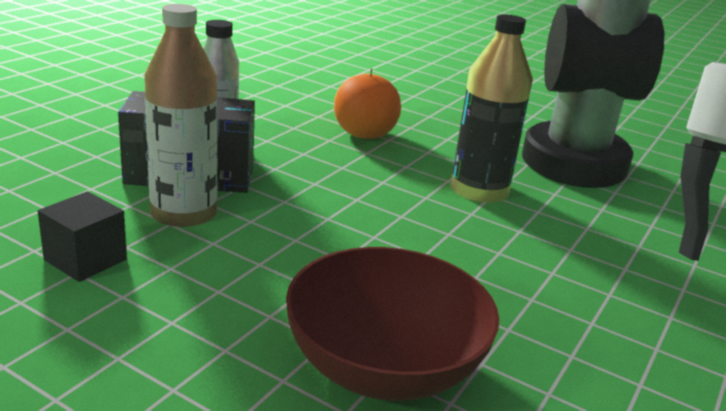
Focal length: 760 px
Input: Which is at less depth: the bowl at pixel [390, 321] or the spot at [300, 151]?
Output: The bowl at pixel [390, 321]
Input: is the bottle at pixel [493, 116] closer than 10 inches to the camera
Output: No
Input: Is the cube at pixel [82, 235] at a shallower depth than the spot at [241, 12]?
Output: Yes
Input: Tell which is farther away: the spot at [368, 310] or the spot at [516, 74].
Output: The spot at [516, 74]
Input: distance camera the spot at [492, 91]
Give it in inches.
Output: About 30.5 inches
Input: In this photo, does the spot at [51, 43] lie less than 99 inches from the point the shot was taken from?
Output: Yes
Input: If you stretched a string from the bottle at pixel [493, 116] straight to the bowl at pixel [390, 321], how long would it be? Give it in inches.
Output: About 10.9 inches
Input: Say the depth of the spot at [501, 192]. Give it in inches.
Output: About 32.8 inches
